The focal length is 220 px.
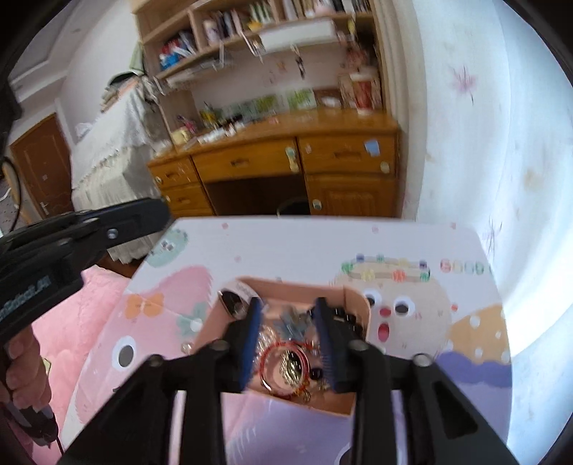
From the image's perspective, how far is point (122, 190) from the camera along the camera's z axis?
39.45 inches

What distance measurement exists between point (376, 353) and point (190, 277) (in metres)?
0.346

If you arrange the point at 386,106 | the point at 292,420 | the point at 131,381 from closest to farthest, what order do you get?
the point at 131,381
the point at 292,420
the point at 386,106

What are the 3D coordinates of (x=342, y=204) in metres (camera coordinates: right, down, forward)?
(0.213, -0.160, 0.812)

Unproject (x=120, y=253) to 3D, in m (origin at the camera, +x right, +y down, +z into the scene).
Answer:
(-1.380, 0.062, 1.436)

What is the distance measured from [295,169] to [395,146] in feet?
1.195

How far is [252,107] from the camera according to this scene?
3.622 ft

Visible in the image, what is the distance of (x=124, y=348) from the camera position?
0.261m

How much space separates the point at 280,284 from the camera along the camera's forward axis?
25.1cm

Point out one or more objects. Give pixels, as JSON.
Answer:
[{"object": "thin red bangle", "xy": [282, 357]}]

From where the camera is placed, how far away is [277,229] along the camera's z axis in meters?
0.397

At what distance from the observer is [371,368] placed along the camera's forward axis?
63 millimetres

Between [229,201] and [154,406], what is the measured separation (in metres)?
1.159

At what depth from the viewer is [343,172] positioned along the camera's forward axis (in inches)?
28.31

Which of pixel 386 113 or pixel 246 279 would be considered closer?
pixel 246 279

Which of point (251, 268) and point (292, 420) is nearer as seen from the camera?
point (292, 420)

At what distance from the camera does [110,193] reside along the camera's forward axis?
1060 mm

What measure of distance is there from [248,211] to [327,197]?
0.614 m
